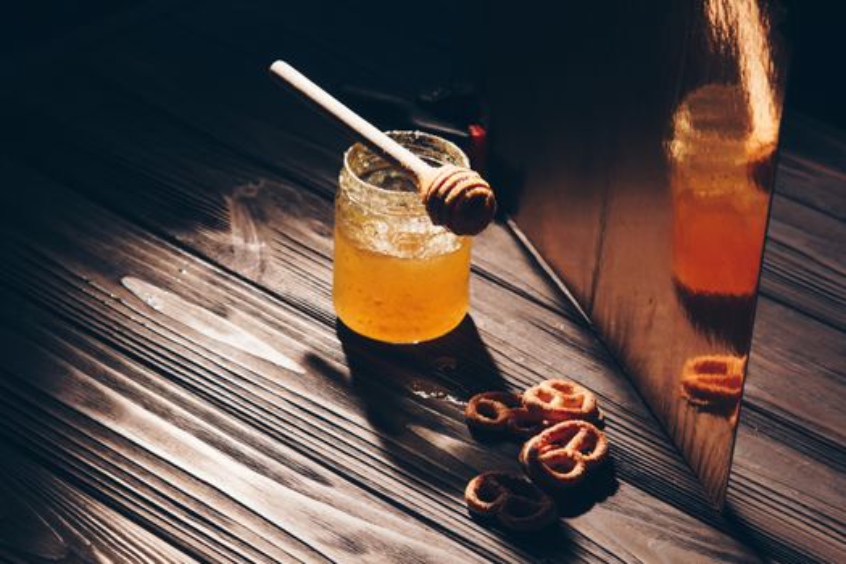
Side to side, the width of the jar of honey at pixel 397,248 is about 7 centimetres.
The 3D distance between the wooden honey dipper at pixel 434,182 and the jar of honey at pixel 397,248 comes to 6 centimetres.
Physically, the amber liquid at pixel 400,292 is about 7 centimetres in length.
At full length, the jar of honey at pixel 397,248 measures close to 11 centimetres.
